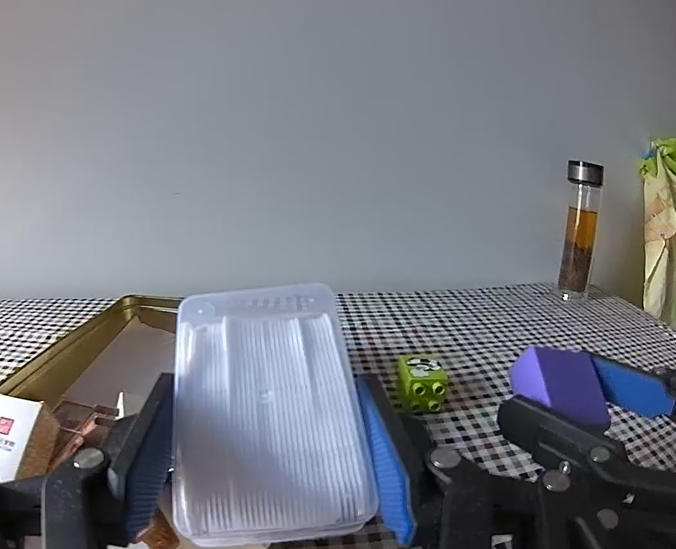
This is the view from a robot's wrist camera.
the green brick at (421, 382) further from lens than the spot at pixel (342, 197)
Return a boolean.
False
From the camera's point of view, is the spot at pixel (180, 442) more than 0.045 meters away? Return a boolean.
True
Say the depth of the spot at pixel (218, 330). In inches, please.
About 4.5 inches
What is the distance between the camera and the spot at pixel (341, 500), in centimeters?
About 9.0 centimeters
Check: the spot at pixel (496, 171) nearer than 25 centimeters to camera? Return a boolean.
False
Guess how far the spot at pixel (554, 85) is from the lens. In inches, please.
About 20.5 inches
